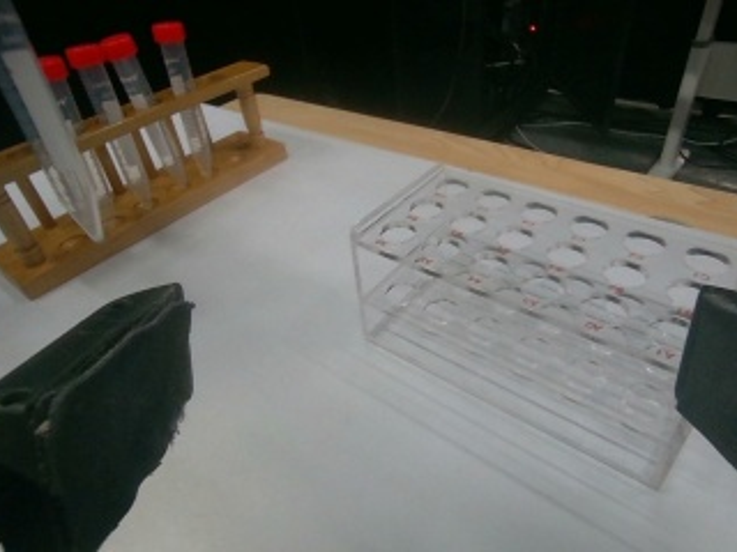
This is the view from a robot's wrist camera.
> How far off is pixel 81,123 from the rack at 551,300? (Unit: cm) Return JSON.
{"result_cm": 32.9}
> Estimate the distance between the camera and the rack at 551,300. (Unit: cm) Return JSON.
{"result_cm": 19.2}
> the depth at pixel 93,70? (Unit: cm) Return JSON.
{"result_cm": 33.6}
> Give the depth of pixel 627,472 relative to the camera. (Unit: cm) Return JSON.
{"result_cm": 20.4}
